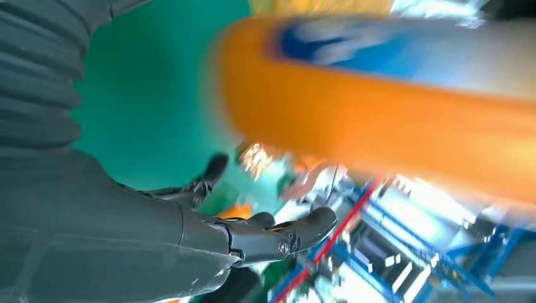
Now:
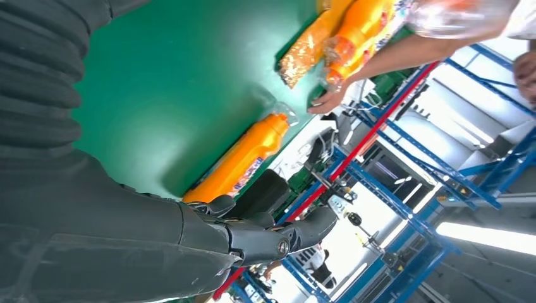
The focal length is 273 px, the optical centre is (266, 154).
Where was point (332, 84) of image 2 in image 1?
[299, 174]
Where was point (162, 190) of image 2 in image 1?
hidden
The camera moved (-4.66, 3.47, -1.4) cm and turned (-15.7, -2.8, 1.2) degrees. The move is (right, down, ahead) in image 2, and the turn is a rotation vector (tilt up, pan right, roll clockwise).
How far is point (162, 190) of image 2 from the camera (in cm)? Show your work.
In image 1: hidden, so can't triangulate
Estimated depth ≈ 49.7 cm
